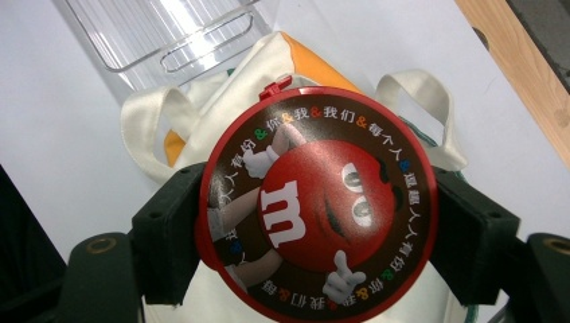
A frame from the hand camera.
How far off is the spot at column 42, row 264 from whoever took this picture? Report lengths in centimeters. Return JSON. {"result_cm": 26.1}
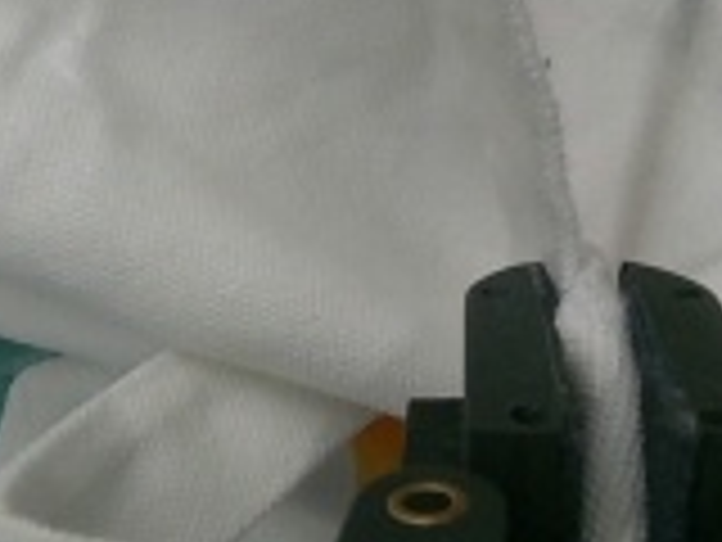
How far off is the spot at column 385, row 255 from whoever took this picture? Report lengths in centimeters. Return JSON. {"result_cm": 12.5}
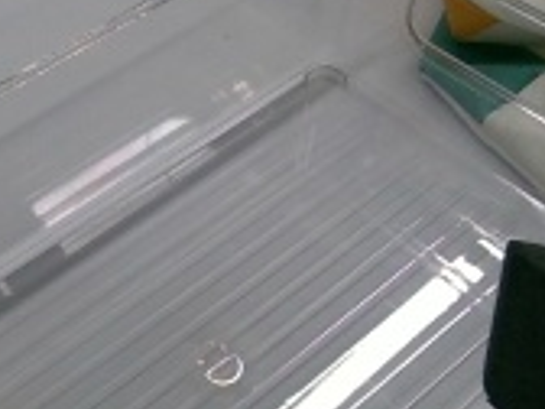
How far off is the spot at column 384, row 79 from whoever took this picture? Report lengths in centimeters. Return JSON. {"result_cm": 30.9}
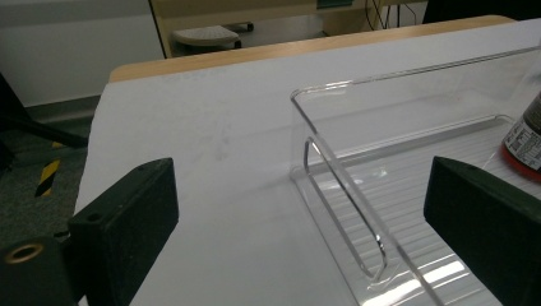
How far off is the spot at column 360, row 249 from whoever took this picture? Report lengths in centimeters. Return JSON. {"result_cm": 18.9}
